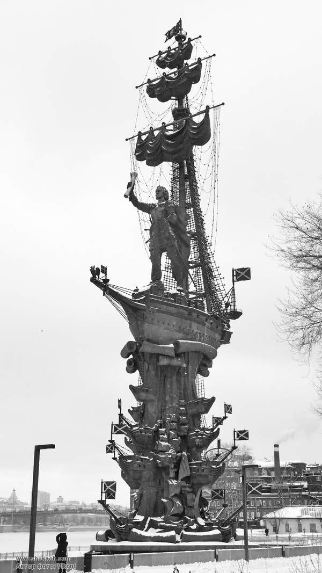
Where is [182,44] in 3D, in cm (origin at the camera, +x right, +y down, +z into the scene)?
(163, -1816, 4541)

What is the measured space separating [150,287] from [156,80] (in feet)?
60.9

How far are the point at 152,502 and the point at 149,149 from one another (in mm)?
22360

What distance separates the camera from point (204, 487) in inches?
1307

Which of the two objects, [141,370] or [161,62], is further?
[161,62]

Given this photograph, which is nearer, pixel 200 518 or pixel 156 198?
pixel 200 518

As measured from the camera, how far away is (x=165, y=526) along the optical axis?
29.0 meters

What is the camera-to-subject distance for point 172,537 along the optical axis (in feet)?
93.6

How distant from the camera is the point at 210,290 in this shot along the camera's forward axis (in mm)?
38375

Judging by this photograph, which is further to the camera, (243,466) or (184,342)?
(184,342)

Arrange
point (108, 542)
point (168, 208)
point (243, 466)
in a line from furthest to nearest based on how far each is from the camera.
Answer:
point (168, 208) > point (108, 542) > point (243, 466)

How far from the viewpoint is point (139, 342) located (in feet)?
109

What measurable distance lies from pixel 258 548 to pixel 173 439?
7227 mm

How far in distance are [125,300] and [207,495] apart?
173 ft

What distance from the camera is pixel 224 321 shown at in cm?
3688

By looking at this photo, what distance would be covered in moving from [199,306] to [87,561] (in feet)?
57.3

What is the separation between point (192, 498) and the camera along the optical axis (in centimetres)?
3106

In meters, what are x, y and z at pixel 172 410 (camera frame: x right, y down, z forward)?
(0.59, 6.62, 32.31)

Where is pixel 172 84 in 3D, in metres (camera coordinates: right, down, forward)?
(0.78, -14.26, 42.66)

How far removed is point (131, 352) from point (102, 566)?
13684mm

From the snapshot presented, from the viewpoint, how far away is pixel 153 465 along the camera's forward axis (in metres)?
31.0

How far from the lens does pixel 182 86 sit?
140 feet

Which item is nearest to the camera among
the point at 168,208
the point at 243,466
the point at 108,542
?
the point at 243,466
